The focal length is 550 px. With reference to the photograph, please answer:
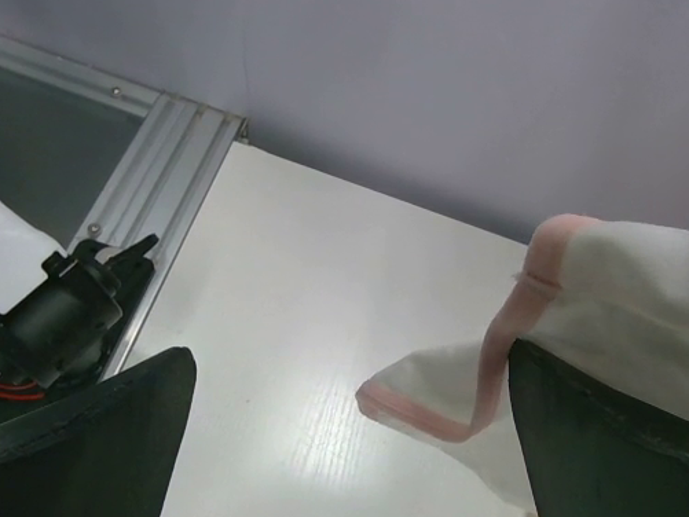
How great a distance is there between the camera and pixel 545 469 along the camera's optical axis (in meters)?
0.114

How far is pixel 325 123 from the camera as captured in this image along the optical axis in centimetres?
56.6

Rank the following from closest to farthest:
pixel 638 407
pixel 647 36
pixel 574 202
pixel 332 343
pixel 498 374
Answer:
pixel 638 407
pixel 498 374
pixel 647 36
pixel 332 343
pixel 574 202

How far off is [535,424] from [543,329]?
22mm

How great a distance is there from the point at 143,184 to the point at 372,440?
1.073ft

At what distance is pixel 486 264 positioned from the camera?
57.7cm

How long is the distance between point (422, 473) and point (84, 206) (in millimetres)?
396

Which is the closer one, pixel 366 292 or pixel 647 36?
pixel 647 36

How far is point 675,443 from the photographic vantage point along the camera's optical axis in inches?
2.88

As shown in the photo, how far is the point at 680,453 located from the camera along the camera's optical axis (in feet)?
0.224

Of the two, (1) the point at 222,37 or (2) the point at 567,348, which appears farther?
(1) the point at 222,37

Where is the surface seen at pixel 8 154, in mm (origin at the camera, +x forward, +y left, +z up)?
(533, 319, 98)

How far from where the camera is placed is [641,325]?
0.110m

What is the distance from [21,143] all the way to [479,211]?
47.1 cm

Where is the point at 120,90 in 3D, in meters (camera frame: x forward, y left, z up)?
(0.586, 0.234, 0.176)

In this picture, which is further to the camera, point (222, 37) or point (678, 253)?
point (222, 37)

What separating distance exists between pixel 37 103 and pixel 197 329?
11.50 inches

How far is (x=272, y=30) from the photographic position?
1.600 feet

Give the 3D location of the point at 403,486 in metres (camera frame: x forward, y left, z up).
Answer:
(0.457, -0.051, -0.196)

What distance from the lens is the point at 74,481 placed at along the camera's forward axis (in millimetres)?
88

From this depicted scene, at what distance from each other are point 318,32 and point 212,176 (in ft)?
0.591

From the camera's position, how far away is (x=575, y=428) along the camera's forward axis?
9.7 centimetres

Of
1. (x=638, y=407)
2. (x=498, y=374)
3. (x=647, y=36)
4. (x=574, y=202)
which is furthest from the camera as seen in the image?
(x=574, y=202)
